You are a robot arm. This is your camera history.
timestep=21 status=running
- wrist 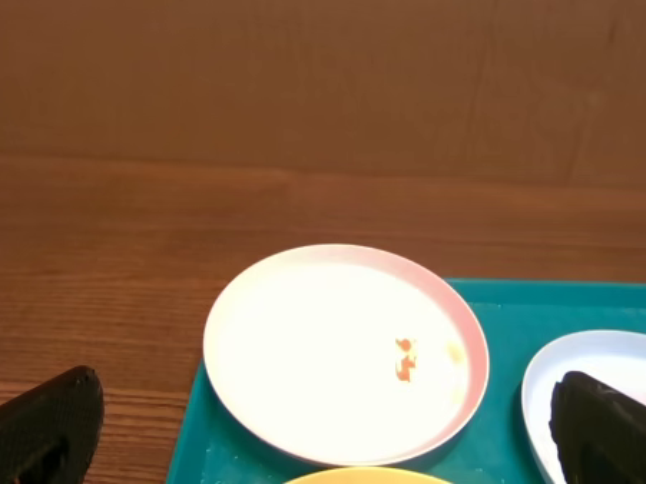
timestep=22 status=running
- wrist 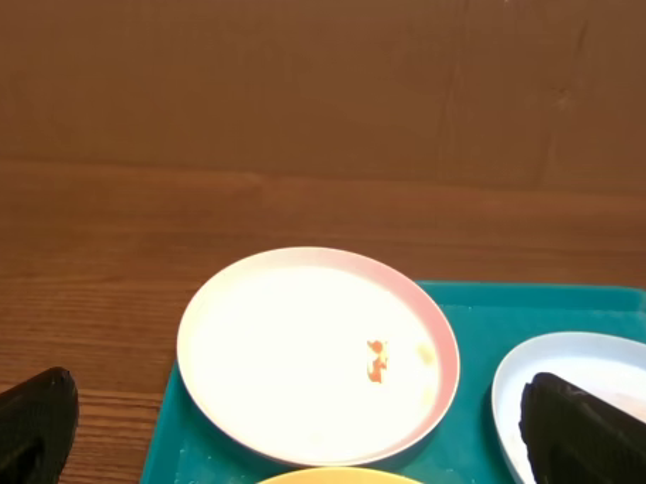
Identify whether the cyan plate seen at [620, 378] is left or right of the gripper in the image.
right

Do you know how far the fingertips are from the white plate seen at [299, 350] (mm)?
236 mm

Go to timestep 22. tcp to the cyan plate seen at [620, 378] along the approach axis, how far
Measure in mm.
173 mm

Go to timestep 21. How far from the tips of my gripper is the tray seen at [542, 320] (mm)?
335 mm

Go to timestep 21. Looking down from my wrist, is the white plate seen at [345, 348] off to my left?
no

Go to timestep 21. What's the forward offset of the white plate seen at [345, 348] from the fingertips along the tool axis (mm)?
185 mm

